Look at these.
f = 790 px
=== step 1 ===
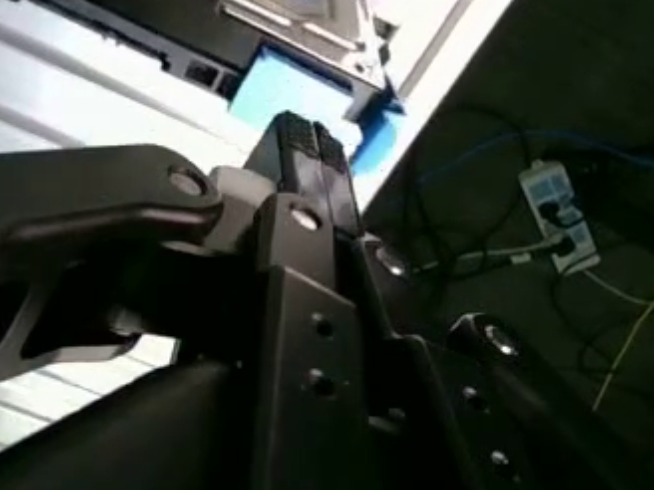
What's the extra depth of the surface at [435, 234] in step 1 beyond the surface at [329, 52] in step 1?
1.23 metres
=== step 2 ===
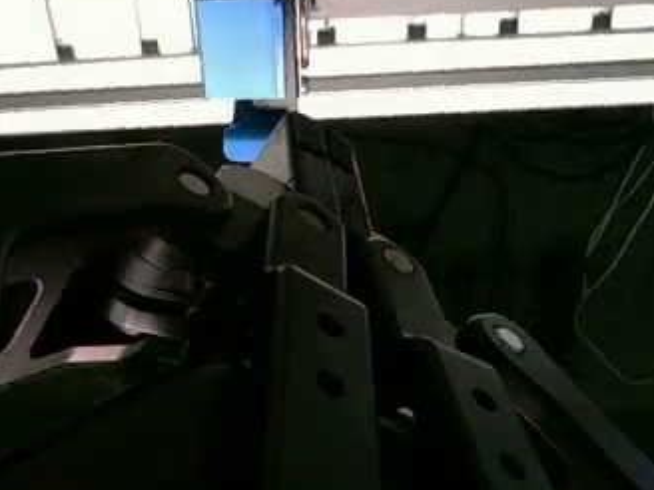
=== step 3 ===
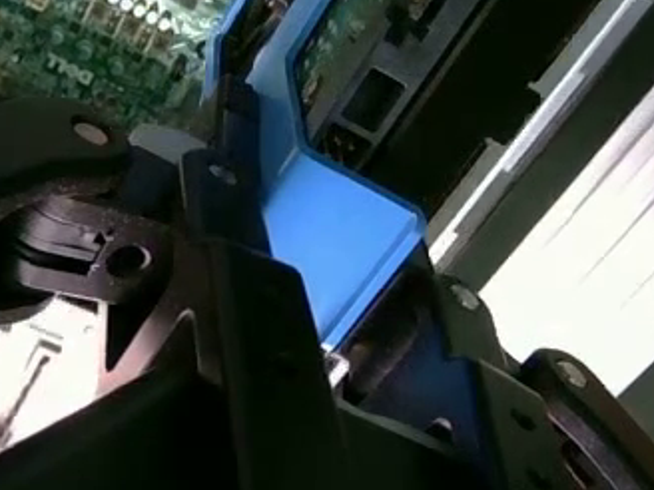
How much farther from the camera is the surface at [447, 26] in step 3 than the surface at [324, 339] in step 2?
0.04 metres
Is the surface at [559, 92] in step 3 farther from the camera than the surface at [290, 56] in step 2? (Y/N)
Y
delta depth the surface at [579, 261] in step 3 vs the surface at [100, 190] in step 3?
0.44 metres
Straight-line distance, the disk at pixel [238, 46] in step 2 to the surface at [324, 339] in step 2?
0.11 metres
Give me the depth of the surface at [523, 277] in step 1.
1.49 metres
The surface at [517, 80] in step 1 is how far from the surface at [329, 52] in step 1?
1.13 metres
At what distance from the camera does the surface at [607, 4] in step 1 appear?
1.20 metres
